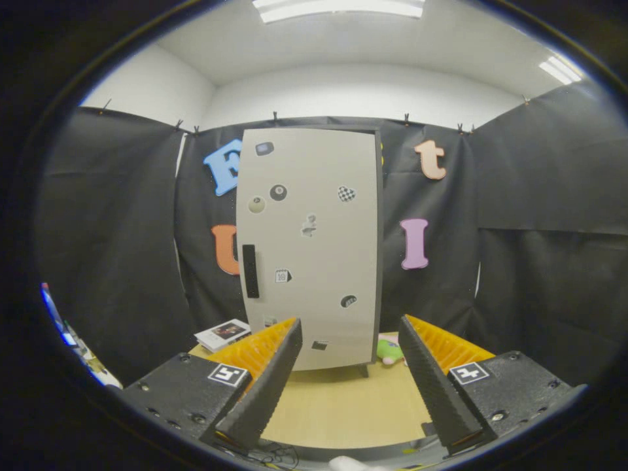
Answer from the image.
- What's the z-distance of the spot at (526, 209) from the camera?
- It's about 0.652 m away.
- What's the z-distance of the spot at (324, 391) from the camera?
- It's about 0.560 m away.
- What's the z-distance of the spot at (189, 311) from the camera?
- It's about 1.133 m away.
